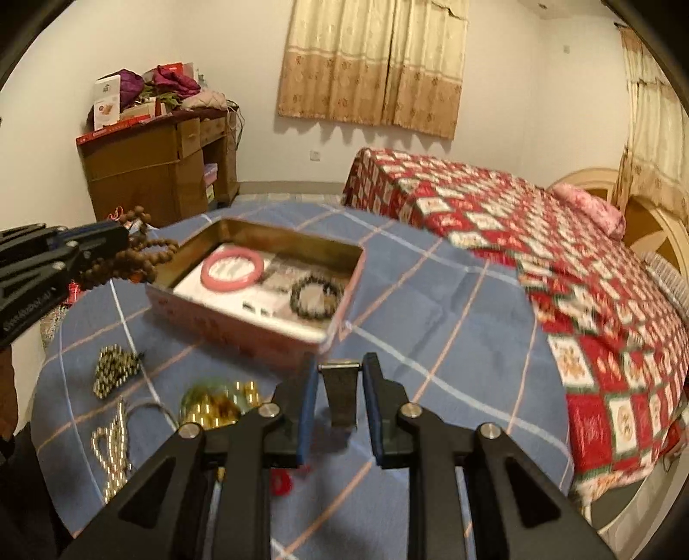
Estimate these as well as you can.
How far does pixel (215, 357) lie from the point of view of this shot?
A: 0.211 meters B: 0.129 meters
A: 0.211 meters

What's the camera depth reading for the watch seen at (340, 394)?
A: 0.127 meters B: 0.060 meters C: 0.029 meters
A: 0.127 meters

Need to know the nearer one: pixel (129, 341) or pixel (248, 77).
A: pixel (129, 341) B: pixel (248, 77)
A: pixel (129, 341)

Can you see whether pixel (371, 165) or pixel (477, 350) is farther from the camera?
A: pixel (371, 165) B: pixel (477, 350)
A: pixel (371, 165)

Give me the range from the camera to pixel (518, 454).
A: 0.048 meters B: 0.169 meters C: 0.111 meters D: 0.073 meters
A: 0.048 meters

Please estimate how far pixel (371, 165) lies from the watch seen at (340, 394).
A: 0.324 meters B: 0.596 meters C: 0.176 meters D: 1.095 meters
D: 1.095 meters

